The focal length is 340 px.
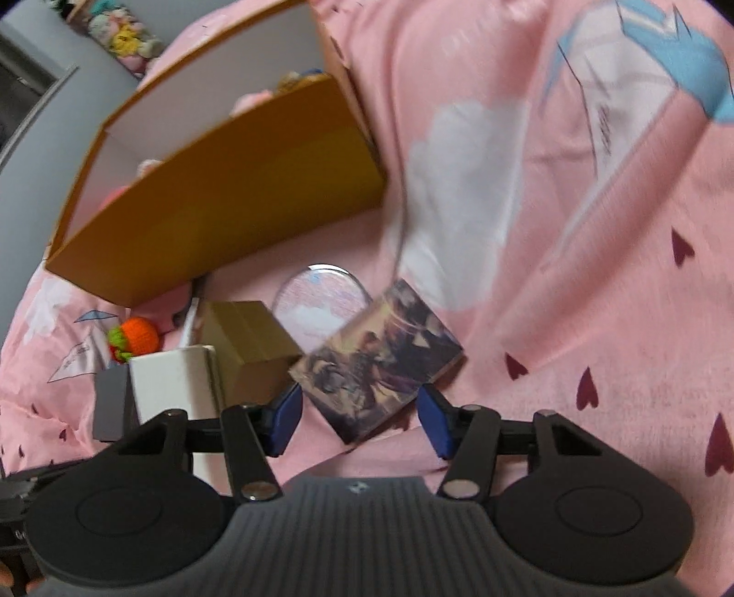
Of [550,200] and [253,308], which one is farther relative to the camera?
[253,308]

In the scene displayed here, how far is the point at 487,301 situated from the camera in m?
0.188

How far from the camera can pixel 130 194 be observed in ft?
0.587

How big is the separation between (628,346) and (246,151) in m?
0.212

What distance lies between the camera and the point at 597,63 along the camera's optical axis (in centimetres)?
8.9

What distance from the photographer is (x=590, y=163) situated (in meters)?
0.110

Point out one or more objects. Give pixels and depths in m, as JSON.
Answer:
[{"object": "picture-printed box", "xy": [376, 363], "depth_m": 0.193}, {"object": "pink bedspread", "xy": [574, 193], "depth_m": 0.123}]

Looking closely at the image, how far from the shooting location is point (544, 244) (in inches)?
5.52

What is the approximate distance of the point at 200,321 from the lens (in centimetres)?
22.5

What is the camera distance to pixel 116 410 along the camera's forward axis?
0.795 feet

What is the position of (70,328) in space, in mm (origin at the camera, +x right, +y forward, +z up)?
(-331, 286, -23)

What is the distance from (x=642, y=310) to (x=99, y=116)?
2202mm

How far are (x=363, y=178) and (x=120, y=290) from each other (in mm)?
252

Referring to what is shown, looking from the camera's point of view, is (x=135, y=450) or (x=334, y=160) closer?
(x=135, y=450)

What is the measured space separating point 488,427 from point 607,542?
0.050 m

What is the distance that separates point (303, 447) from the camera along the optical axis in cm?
20.3

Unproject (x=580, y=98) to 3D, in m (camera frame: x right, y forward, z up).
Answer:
(0.093, 0.104, 0.089)

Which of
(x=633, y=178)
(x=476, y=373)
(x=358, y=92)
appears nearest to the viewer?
(x=633, y=178)
